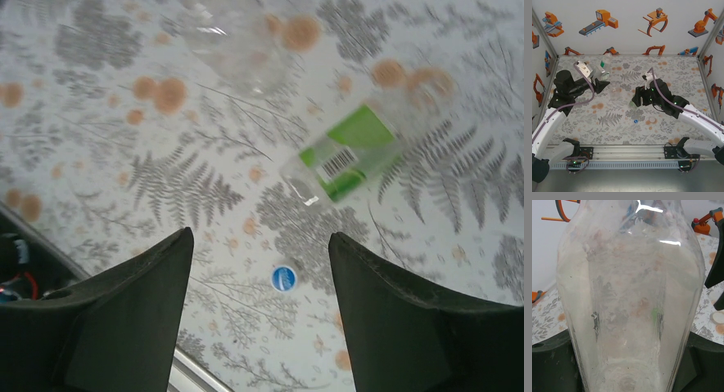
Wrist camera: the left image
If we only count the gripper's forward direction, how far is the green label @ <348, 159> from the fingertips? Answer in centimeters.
about 11.6 centimeters
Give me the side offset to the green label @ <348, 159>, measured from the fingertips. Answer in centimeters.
right: 7.2 centimeters
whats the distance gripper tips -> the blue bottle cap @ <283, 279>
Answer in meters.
about 0.187 meters
